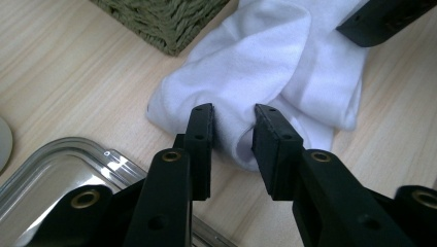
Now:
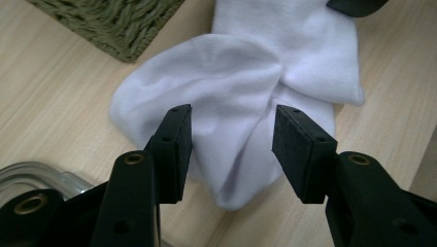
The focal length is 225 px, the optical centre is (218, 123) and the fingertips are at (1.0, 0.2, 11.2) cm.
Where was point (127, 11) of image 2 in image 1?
[182, 8]
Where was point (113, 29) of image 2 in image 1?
[170, 22]
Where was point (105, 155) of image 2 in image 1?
[146, 138]
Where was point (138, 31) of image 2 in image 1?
[185, 27]
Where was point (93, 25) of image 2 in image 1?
[150, 17]
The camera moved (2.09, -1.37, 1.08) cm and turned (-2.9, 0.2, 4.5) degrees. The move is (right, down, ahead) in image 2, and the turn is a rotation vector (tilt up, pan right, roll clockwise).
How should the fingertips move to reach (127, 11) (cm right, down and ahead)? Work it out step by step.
Same point in image 1: (182, 8)
Lens distortion: small
Corrected for the turn = (182, 8) rotated by (2.9, -0.2, -4.5) degrees = (171, -3)
Shift in x = 171 - 127 = 44 px
Pixels from centre = 171 - 218 = -47 px
Depth = (focal length * move right - pixels from centre * move ahead) / shift = (225 * 2.09 - (-47) * 1.08) / 44 = (470.25 - (-50.76)) / 44 = 521.01 / 44 = 11.8 cm
Right of the camera = (x - centre x) * depth / focal length = (127 - 218) * 11.8 / 225 = -4.8 cm
Down from the camera = (y - centre y) * depth / focal length = (11 - 123) * 11.8 / 225 = -5.9 cm
From the fingertips = (right, down, depth) - fingertips = (-4.8, -5.9, 11.8) - (1.0, 0.2, 11.2) = (-5.8, -6.1, 0.6) cm
Between the fingers? no
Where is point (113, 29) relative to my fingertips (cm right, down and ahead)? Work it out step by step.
Same point in image 1: (170, 22)
Lens distortion: small
Corrected for the turn = (170, 22) rotated by (2.9, -0.2, -4.5) degrees = (160, 12)
Shift in x = 160 - 113 = 47 px
Pixels from centre = 160 - 218 = -58 px
Depth = (focal length * move right - pixels from centre * move ahead) / shift = (225 * 2.09 - (-58) * 1.08) / 47 = (470.25 - (-62.64)) / 47 = 532.89 / 47 = 11.3 cm
Right of the camera = (x - centre x) * depth / focal length = (113 - 218) * 11.3 / 225 = -5.3 cm
Down from the camera = (y - centre y) * depth / focal length = (29 - 123) * 11.3 / 225 = -4.7 cm
From the fingertips = (right, down, depth) - fingertips = (-5.3, -4.7, 11.3) - (1.0, 0.2, 11.2) = (-6.3, -4.9, 0.1) cm
Between the fingers? no
